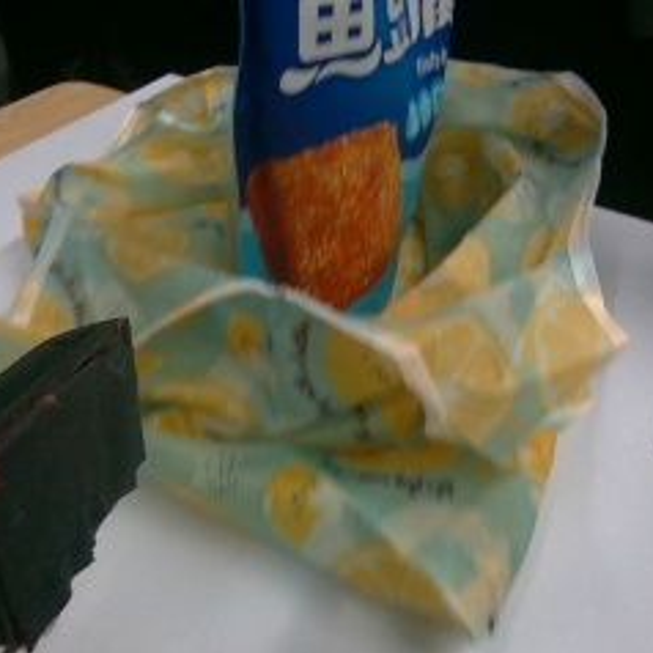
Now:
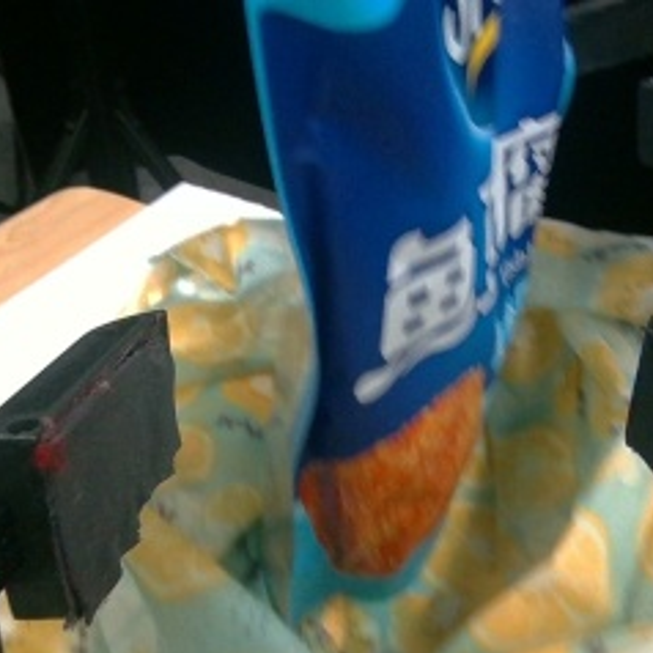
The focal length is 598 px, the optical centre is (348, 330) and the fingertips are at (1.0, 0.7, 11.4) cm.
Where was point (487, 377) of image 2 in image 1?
[401, 142]
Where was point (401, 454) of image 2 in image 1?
[327, 176]
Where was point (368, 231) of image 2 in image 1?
out of view
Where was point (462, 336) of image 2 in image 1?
[369, 70]
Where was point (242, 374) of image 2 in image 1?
[216, 198]
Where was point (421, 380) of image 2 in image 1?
[336, 99]
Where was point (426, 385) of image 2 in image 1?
[344, 108]
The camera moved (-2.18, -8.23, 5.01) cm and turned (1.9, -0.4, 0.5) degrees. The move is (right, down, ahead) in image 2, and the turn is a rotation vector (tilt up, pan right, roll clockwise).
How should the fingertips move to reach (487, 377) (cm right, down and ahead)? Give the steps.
Match in image 1: (401, 142)
Lens distortion: small
Without the rotation = (401, 142) rotated by (-1.9, 0.4, -0.5) degrees = (403, 163)
Shift in y = 163 - 377 = -214 px
Pixels from centre = 163 - 330 = -167 px
Depth = (focal length * move down - pixels from centre * move ahead) / shift = (598 * (-8.23) - (-167) * 5.01) / (-214) = (-4921.54 - (-836.67)) / (-214) = -4084.87 / (-214) = 19.1 cm
Right of the camera = (x - centre x) * depth / focal length = (487 - 348) * 19.1 / 598 = 4.4 cm
Down from the camera = (y - centre y) * depth / focal length = (377 - 330) * 19.1 / 598 = 1.5 cm
Offset = (right, down, depth) - fingertips = (4.4, 1.5, 19.1) - (1.0, 0.7, 11.4) = (3.4, 0.8, 7.7) cm
Between the fingers? no
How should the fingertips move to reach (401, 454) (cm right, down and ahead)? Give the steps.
Match in image 1: (327, 176)
Lens distortion: small
Without the rotation = (327, 176) rotated by (-1.9, 0.4, -0.5) degrees = (330, 197)
Shift in y = 197 - 454 = -257 px
Pixels from centre = 197 - 330 = -133 px
Depth = (focal length * move down - pixels from centre * move ahead) / shift = (598 * (-8.23) - (-133) * 5.01) / (-257) = (-4921.54 - (-666.33)) / (-257) = -4255.21 / (-257) = 16.6 cm
Right of the camera = (x - centre x) * depth / focal length = (401 - 348) * 16.6 / 598 = 1.5 cm
Down from the camera = (y - centre y) * depth / focal length = (454 - 330) * 16.6 / 598 = 3.4 cm
Offset = (right, down, depth) - fingertips = (1.5, 3.4, 16.6) - (1.0, 0.7, 11.4) = (0.5, 2.7, 5.2) cm
Between the fingers? no
